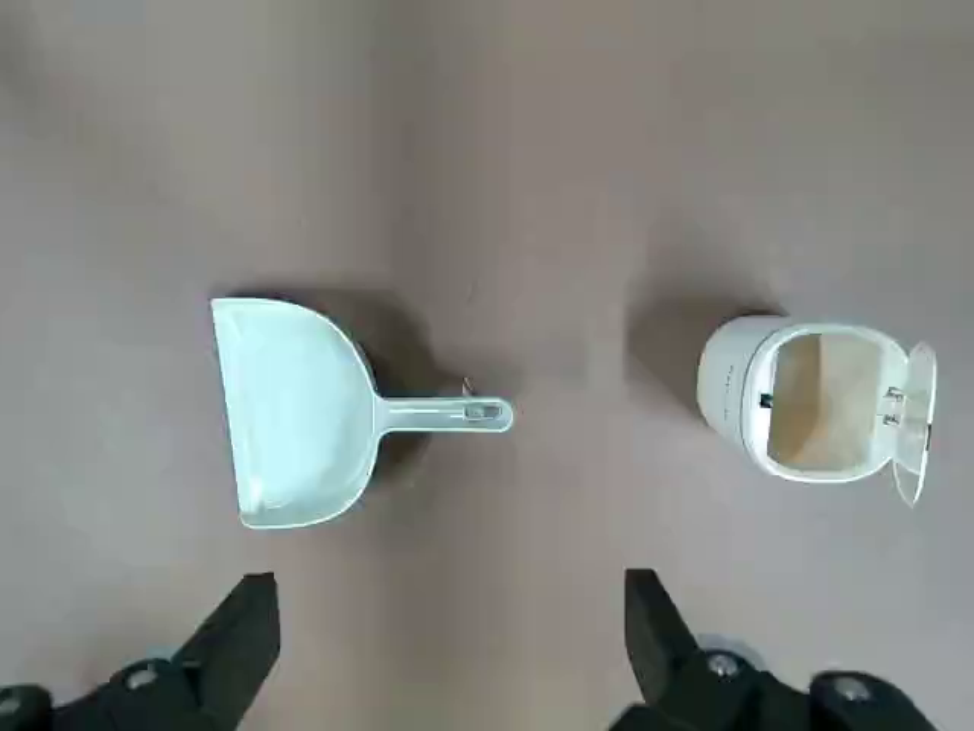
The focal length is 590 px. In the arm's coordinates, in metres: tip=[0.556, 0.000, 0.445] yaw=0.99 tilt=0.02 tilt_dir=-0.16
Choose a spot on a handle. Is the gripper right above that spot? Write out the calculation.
Handle: at (401, 414)
Spot straight below the gripper: (478, 363)
Error right in the image ≈ -0.072 m
Error up in the image ≈ -0.042 m
Image right, in the arm's axes = (cos(yaw), sin(yaw)) = (cos(0.99), sin(0.99)) = (0.549, 0.836)
Image up, in the arm's axes = (-sin(yaw), cos(yaw)) = (-0.836, 0.549)
Move = error right × image right + error up × image up = -0.072 × (0.549, 0.836) + (-0.042) × (-0.836, 0.549) = (-0.004, -0.083) m
Goal = tip + move = (0.556, 0.000) + (-0.004, -0.083) = (0.552, -0.083) m
Distance to move = √((-0.004)² + (-0.083)²) = 0.083 m
Lined up (within 0.02 m)? 0.083 ≥ 0.02, so no
